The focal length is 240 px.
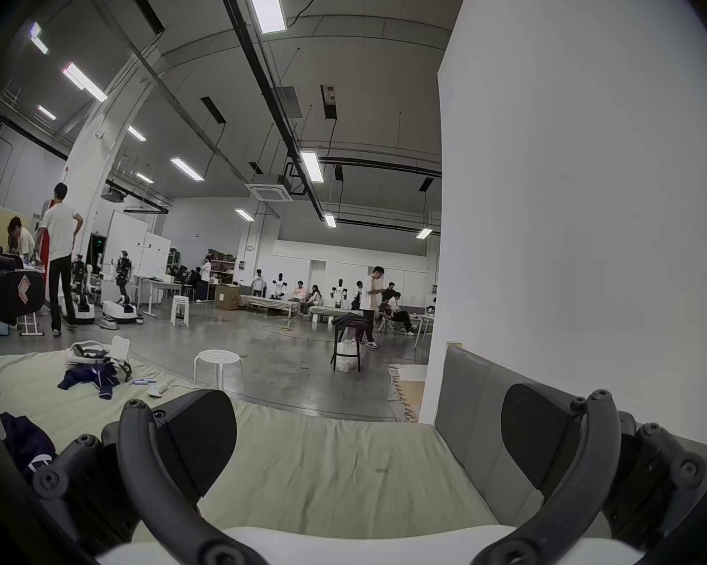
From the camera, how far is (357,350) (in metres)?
3.076

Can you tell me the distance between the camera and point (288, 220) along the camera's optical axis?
8962mm

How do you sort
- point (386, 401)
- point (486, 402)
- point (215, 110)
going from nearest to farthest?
point (486, 402) → point (386, 401) → point (215, 110)

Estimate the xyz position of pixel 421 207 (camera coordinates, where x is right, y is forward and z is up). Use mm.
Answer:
(2953, 9630, 3280)

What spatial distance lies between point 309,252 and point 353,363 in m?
6.346

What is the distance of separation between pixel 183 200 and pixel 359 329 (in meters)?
10.954

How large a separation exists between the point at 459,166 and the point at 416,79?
14.088 ft

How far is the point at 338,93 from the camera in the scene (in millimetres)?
4261

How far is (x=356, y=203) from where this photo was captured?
9.900 meters

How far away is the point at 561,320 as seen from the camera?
1.273ft

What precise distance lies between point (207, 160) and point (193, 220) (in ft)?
10.371

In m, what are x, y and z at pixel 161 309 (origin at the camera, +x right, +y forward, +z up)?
(-4.683, 4.513, -0.700)

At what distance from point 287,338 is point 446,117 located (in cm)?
452.7

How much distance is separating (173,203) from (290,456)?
499.70 inches

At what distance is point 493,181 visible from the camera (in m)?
0.776

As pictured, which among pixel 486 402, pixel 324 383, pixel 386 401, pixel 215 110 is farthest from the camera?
pixel 215 110

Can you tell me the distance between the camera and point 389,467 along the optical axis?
602mm

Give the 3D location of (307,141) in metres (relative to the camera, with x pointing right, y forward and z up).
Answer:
(-1.414, 6.117, 4.170)

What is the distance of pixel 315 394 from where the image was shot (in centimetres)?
218.7

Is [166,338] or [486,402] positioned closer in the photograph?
[486,402]

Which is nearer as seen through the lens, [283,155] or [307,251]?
[283,155]

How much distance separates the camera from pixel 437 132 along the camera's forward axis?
5078 millimetres

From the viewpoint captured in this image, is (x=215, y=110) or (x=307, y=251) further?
(x=307, y=251)
